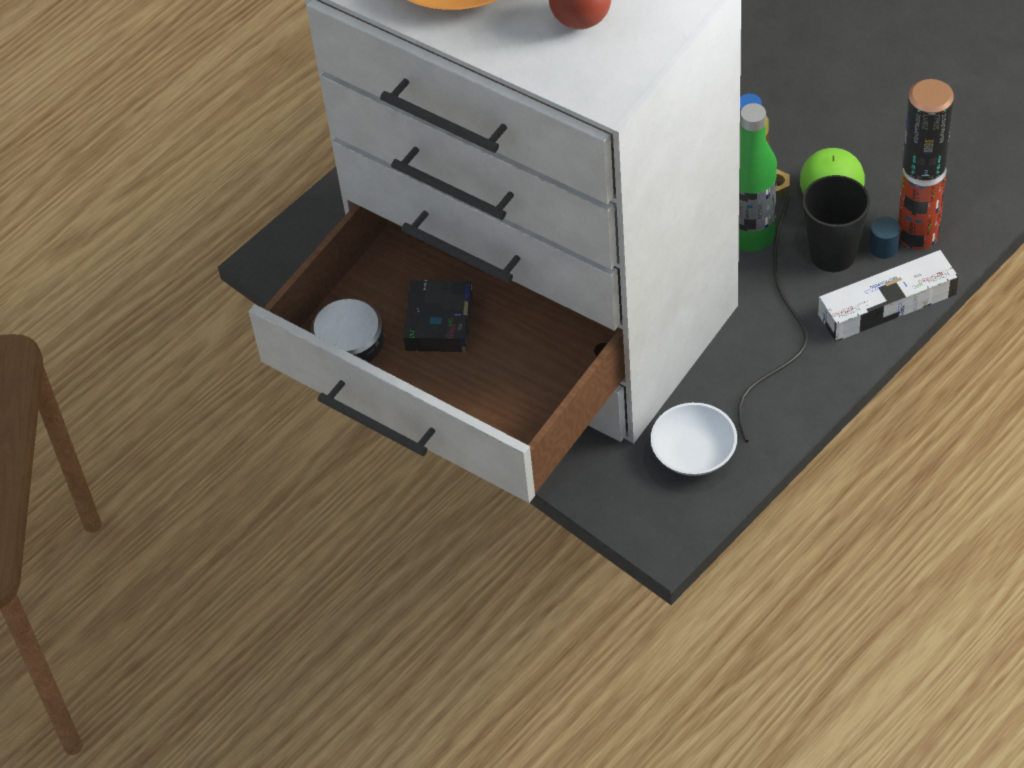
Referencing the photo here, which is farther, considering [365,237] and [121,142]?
[121,142]

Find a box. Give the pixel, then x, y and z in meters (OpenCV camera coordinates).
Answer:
(887, 295), at (0.463, -0.109, 3.112)

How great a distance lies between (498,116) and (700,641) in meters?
1.24

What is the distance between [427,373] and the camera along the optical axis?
2.98 metres

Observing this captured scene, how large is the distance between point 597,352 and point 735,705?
2.756 feet

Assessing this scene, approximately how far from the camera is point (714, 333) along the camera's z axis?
10.287ft

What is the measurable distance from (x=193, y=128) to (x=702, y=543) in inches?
66.69

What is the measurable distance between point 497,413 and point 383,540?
0.92 m

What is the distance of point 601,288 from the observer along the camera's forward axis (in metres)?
2.81

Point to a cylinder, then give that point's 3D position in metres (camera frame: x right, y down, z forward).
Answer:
(884,237), at (0.467, -0.184, 3.161)

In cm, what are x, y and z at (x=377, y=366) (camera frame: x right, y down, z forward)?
(-16.0, -2.1, 299.6)

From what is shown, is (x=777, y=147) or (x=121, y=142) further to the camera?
(x=121, y=142)

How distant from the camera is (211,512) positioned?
3.88 meters

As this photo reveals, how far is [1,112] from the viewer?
4.39m

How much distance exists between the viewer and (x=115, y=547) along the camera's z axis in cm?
385.0

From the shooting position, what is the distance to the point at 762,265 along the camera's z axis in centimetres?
320.1

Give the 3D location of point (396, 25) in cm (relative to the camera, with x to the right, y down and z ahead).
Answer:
(-12.4, -38.4, 270.2)

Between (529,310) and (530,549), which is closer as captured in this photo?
(529,310)

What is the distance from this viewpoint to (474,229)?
2881 mm
